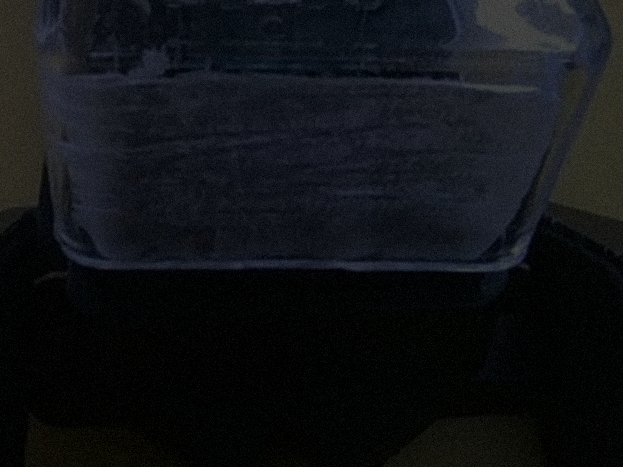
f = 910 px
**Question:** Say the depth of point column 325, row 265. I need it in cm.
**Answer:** About 7.6 cm

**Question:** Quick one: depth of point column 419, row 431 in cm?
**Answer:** About 8.7 cm

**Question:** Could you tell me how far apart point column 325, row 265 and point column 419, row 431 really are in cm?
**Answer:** About 2.1 cm

